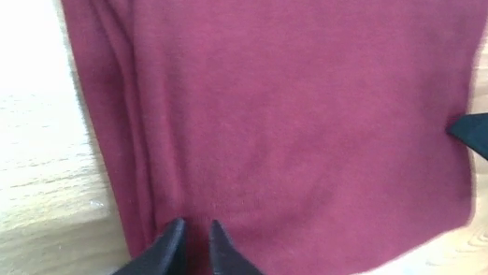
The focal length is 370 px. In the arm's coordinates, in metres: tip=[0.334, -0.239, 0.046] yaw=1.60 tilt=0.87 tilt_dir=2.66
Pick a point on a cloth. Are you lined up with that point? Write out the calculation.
Cloth: pixel (274, 95)
Spot straight below the gripper: (181, 221)
Offset right in the image ≈ 0.048 m
Offset up in the image ≈ 0.055 m
Image right, in the arm's axes = (cos(yaw), sin(yaw)) = (cos(1.60), sin(1.60)) = (-0.029, 1.000)
Image up, in the arm's axes = (-sin(yaw), cos(yaw)) = (-1.000, -0.029)
Move = offset right × image right + offset up × image up = 0.048 × (-0.029, 1.000) + 0.055 × (-1.000, -0.029) = (-0.056, 0.046) m
New position = tip + move = (0.334, -0.239) + (-0.056, 0.046) = (0.278, -0.193) m
Length of the move = √((-0.056)² + 0.046²) = 0.072 m
Lined up (within 0.02 m)? 0.072 ≥ 0.02, so no
